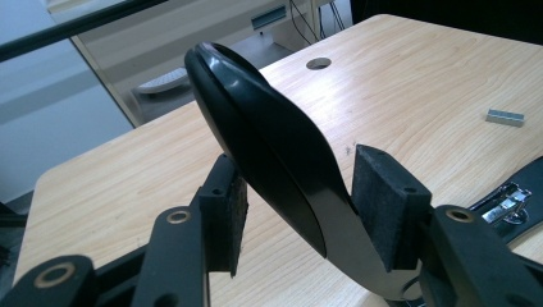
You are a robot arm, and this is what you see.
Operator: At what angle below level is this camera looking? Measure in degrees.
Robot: 42
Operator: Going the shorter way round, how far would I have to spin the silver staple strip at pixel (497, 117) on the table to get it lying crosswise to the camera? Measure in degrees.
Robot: 35
